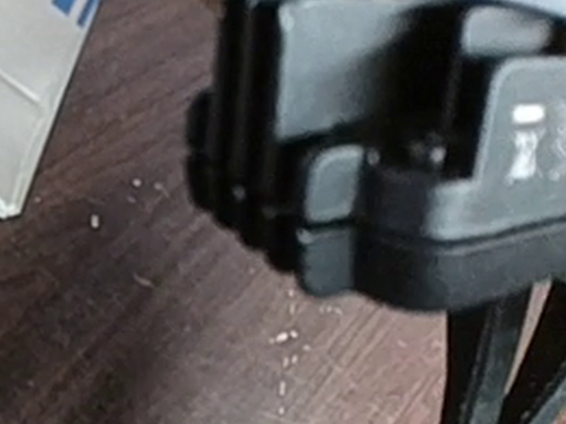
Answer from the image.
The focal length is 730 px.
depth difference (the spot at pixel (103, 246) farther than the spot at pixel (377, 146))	0.171 m
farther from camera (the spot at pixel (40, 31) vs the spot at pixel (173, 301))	The spot at pixel (173, 301)
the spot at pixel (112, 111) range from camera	0.249 m
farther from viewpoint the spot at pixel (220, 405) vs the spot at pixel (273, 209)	The spot at pixel (220, 405)
